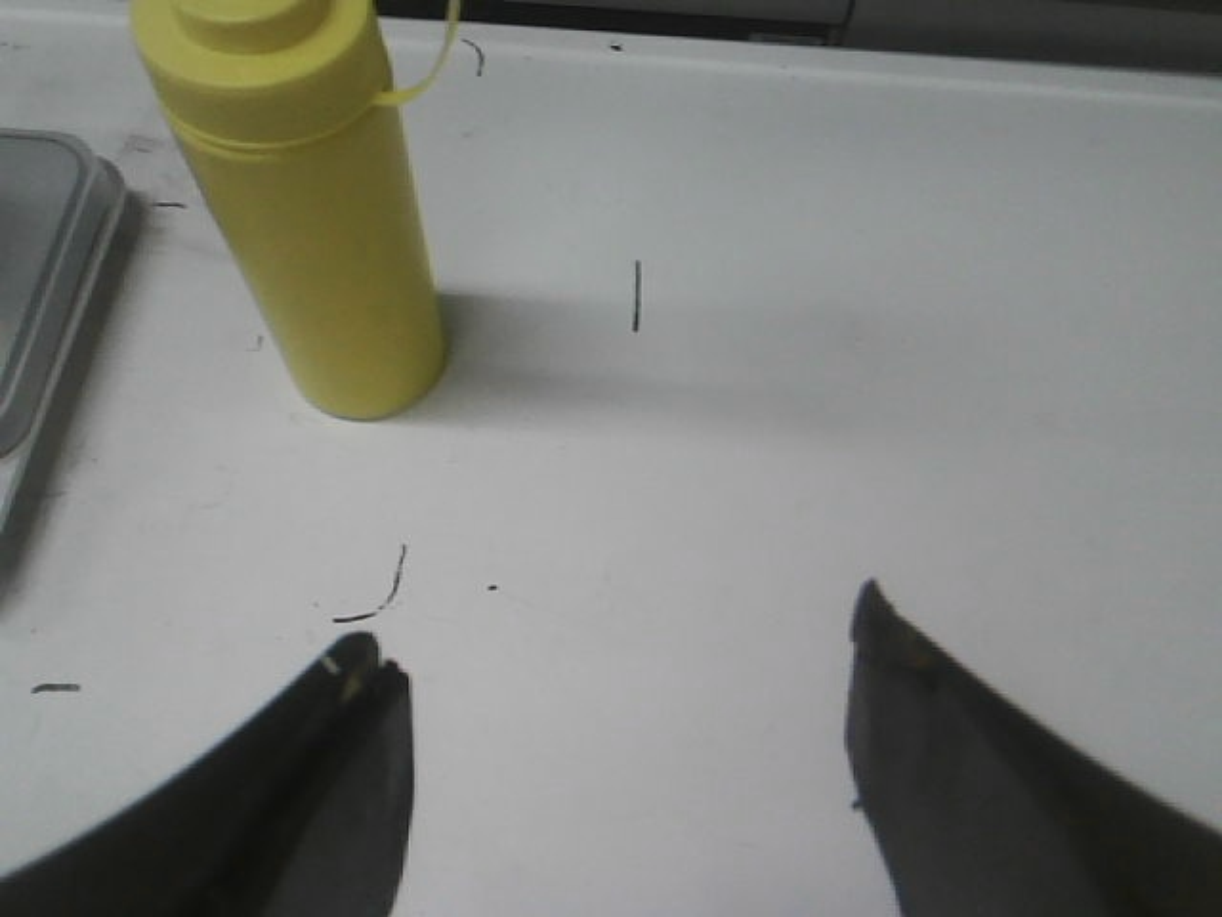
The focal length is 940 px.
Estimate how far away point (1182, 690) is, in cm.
33.1
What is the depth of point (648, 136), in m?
0.451
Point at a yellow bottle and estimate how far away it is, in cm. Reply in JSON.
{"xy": [270, 86], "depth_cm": 23.0}
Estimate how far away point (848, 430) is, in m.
0.379
